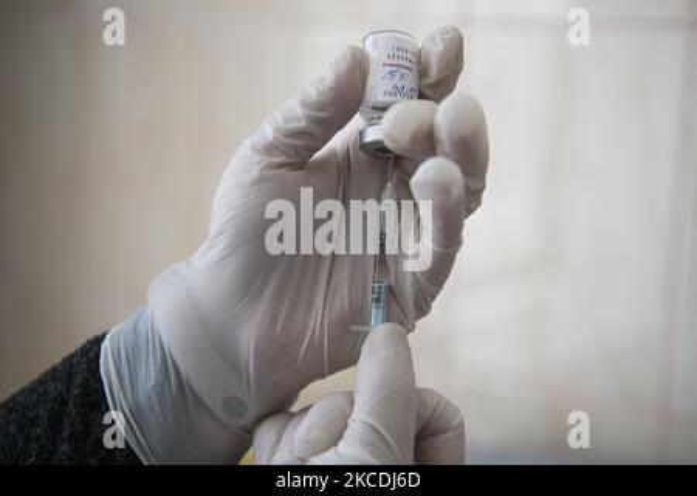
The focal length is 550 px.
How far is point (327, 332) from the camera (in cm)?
23.6
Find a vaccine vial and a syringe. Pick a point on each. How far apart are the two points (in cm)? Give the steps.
Vaccine vial: at (386, 82), depth ≈ 21.5 cm
Syringe: at (381, 261), depth ≈ 24.0 cm
Offset across the image ≈ 7.0 cm
Depth offset = 24.0 − 21.5 = 2.5 cm
Straight-line distance = √(offset across the image² + depth offset²) = √(7.0² + 2.5²) = 7.4 cm
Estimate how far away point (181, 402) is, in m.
0.237
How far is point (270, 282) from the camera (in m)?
0.236
